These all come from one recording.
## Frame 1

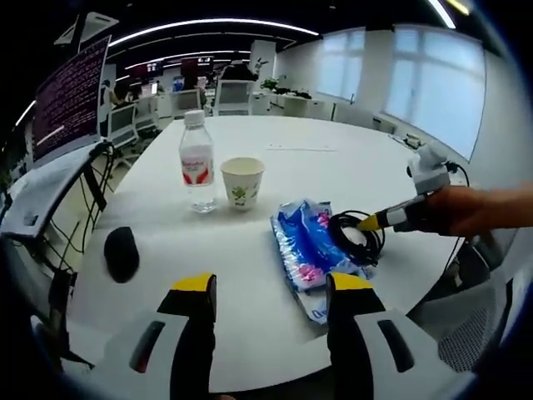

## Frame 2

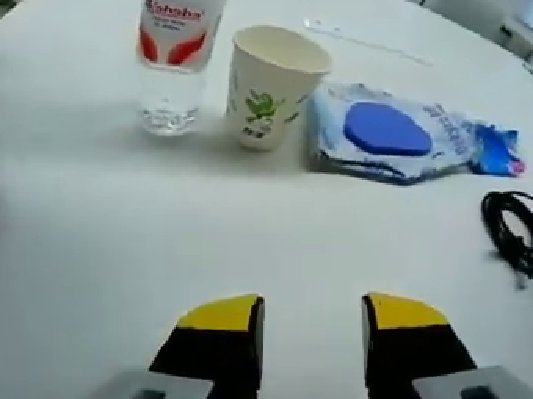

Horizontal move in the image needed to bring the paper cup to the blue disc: right.
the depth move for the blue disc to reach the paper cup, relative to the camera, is closer
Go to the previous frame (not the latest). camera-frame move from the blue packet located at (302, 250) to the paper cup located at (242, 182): 8.8 cm left, 9.8 cm up and 4.4 cm forward
